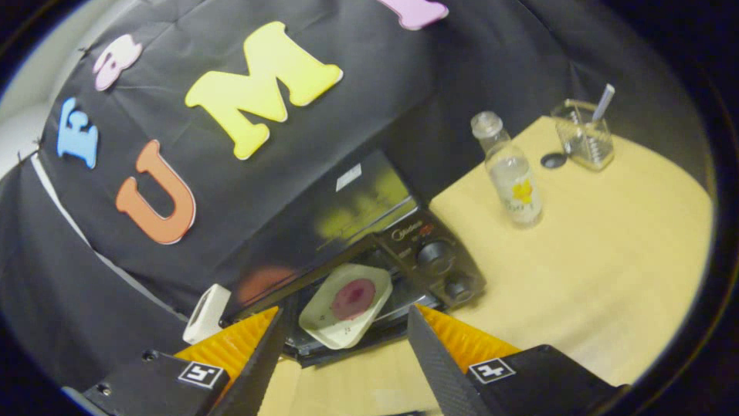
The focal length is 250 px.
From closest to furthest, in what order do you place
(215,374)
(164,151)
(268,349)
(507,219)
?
(215,374) < (268,349) < (507,219) < (164,151)

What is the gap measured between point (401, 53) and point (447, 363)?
0.63 m

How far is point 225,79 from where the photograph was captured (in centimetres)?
47.7

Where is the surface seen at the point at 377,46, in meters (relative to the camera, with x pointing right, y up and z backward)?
(0.033, 0.436, -0.469)

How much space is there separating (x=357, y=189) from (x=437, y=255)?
0.15 metres

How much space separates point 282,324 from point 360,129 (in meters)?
0.52

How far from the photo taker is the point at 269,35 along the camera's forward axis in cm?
44.1

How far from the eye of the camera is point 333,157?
57.8cm

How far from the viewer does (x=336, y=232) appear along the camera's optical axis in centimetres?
26.6

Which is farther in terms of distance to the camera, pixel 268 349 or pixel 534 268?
pixel 534 268

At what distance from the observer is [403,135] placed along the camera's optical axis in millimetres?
568

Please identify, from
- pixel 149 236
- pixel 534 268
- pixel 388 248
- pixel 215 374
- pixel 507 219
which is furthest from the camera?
pixel 149 236

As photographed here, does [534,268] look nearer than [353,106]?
Yes

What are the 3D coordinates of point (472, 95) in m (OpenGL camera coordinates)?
(0.270, 0.324, -0.530)

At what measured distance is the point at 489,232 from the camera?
376 mm

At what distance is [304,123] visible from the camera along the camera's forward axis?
542 millimetres

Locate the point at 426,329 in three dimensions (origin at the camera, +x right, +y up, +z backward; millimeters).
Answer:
(31, -70, -110)

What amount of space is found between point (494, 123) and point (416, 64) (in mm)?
352

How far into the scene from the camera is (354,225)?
0.25 meters

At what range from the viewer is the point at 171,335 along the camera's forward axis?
1.470 feet

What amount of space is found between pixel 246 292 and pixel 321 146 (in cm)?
41.2

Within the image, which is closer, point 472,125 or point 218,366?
point 218,366

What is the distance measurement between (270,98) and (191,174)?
1.034 ft
